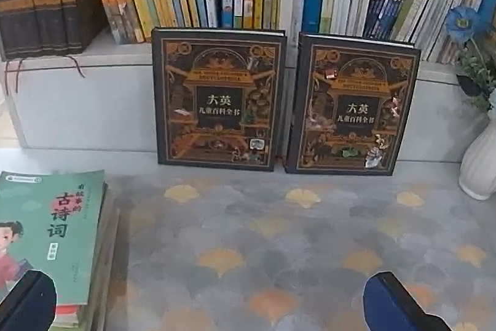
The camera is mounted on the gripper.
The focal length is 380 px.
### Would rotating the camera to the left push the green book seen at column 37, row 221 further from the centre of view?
No

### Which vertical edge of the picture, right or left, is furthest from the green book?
Right

